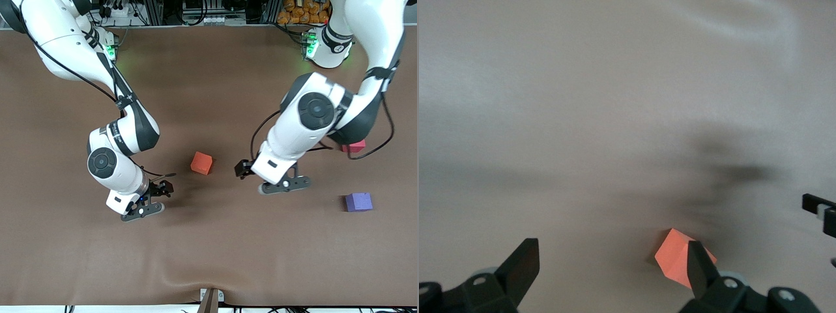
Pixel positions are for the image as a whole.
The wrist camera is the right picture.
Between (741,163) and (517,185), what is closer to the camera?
(517,185)

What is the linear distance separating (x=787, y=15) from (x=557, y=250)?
0.536m

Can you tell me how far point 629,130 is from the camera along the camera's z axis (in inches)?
15.56

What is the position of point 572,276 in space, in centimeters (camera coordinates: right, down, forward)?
(-9.3, 19.3, 41.2)

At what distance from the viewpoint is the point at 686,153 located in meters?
0.416

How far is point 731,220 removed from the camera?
44.8 centimetres

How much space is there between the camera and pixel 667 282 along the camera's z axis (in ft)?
1.449

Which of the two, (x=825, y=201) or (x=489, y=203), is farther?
(x=489, y=203)

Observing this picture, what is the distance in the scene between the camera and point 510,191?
1.241 feet

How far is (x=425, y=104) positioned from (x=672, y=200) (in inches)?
15.36

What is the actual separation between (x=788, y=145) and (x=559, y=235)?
424 mm

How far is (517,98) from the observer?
0.362 meters

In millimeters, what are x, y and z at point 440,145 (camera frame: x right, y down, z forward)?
(-267, -19, 355)

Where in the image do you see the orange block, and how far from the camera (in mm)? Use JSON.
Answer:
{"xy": [674, 256], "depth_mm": 385}

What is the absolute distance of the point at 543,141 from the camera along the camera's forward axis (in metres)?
0.376

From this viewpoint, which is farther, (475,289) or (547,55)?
(547,55)

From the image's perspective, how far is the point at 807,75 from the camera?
43.3 centimetres

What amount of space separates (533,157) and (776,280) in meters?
0.500
